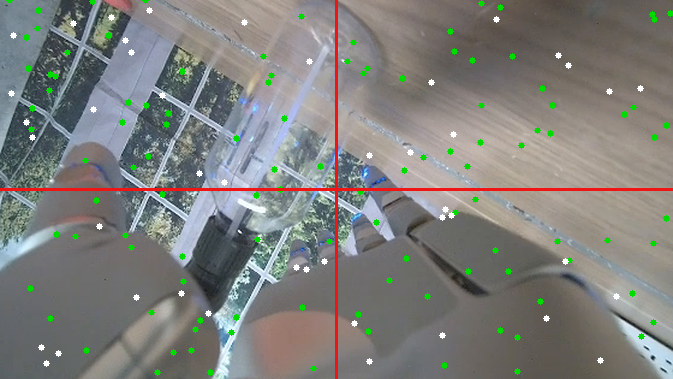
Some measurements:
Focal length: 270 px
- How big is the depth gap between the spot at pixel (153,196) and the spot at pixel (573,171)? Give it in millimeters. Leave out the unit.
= 455
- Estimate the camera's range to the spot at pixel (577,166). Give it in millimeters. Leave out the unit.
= 148
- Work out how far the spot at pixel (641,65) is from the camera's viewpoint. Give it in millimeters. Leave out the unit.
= 86
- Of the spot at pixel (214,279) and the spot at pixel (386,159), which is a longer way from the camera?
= spot at pixel (386,159)
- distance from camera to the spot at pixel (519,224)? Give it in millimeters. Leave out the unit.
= 305
